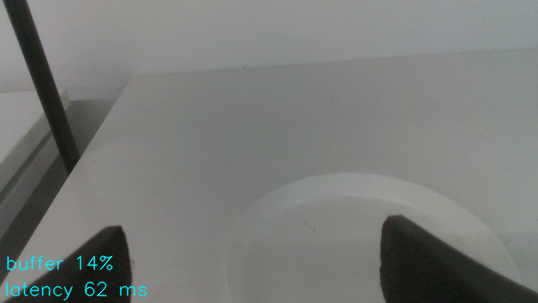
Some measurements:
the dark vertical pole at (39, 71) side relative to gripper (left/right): left
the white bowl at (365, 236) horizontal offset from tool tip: right by 87 millimetres
